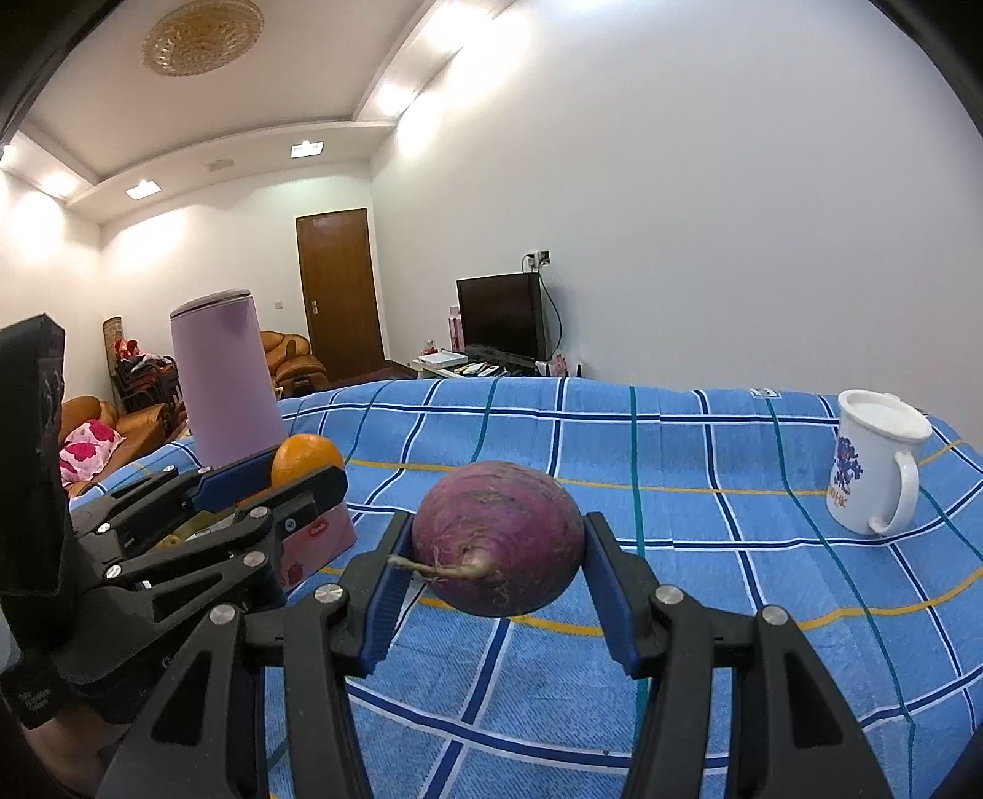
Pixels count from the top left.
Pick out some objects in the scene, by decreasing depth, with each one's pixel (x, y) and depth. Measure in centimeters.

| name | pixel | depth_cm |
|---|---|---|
| brown wooden door | [335, 256] | 381.6 |
| brown leather sofa | [291, 364] | 320.7 |
| ceiling lamp | [307, 148] | 285.9 |
| black television | [502, 319] | 198.9 |
| light purple cylindrical container | [231, 406] | 37.2 |
| orange fruit | [299, 455] | 15.4 |

